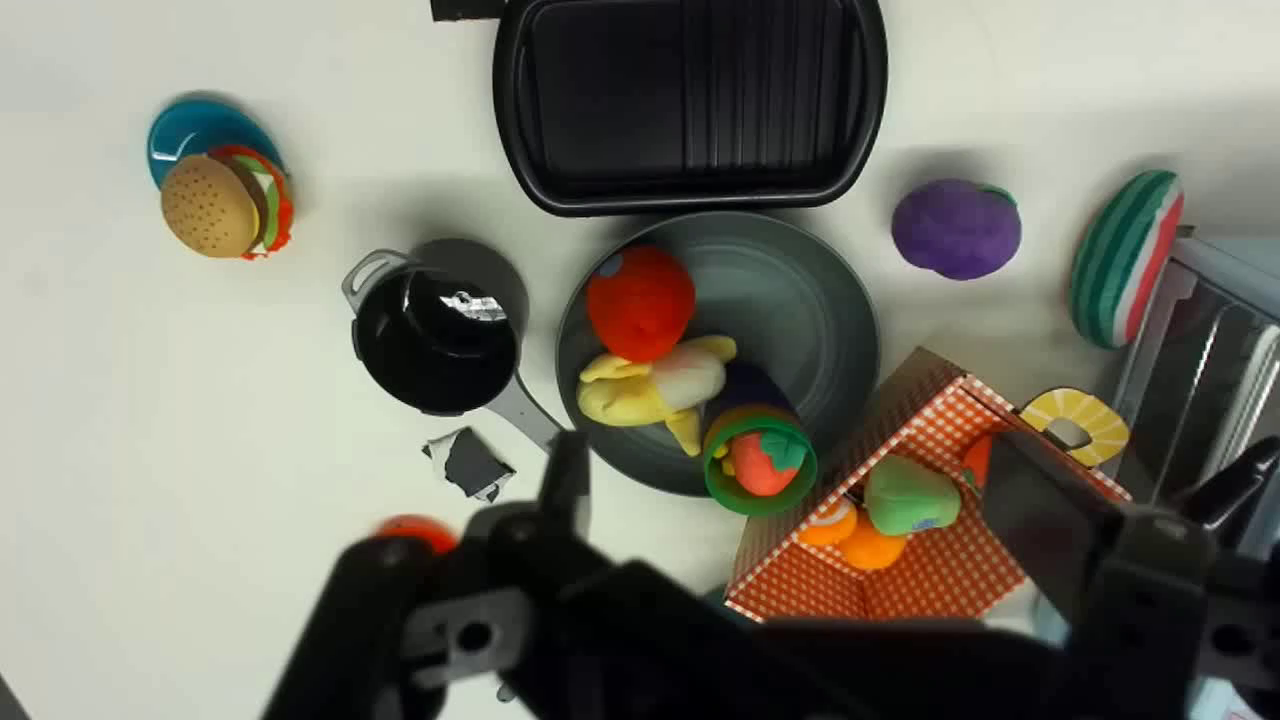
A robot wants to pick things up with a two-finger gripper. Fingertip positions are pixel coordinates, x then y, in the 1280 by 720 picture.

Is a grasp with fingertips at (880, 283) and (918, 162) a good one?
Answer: No

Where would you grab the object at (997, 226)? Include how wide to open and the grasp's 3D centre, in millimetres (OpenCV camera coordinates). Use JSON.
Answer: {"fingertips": [[907, 274], [1007, 175]], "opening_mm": 90, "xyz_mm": [218, -95, 512]}

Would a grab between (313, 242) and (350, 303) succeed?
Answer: No

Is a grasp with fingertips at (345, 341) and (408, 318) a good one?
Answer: Yes

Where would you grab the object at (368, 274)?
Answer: [[439, 224], [443, 289]]

